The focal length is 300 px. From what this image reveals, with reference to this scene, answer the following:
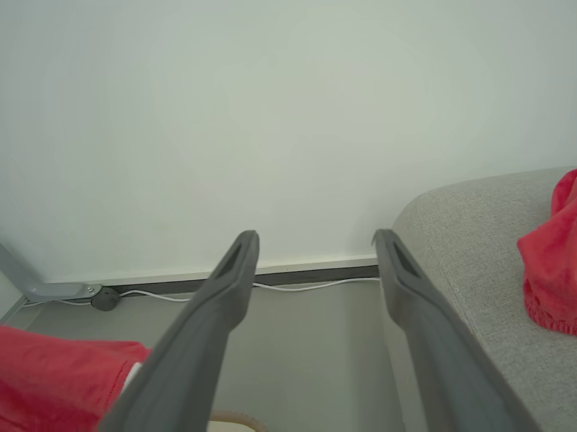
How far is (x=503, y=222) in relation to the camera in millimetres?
265

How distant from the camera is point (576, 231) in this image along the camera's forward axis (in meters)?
0.15

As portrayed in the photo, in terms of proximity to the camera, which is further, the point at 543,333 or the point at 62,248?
the point at 62,248

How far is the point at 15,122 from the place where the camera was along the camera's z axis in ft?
1.67

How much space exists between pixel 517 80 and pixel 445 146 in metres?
0.13

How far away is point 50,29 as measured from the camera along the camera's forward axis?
425 mm

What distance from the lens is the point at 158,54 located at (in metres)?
0.44

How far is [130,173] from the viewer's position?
554 mm

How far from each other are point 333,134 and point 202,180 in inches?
9.84

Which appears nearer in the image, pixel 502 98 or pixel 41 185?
pixel 502 98

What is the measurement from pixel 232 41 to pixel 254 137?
0.467 feet

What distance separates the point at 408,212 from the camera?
372mm

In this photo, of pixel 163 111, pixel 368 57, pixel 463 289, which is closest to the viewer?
pixel 463 289

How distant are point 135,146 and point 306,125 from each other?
0.30 m

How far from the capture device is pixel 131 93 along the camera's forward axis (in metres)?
0.47

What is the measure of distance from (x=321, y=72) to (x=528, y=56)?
293 millimetres

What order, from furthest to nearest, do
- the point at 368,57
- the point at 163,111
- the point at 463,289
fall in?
the point at 163,111, the point at 368,57, the point at 463,289

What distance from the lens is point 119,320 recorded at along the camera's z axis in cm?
67.7

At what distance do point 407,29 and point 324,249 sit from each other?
0.41 metres

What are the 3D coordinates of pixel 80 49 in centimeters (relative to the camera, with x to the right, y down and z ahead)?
(-30.5, -24.5, 44.0)

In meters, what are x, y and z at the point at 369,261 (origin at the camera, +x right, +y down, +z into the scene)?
(0.171, 0.095, 0.617)

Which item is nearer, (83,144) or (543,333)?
(543,333)

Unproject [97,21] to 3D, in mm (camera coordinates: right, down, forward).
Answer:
(-267, -272, 417)
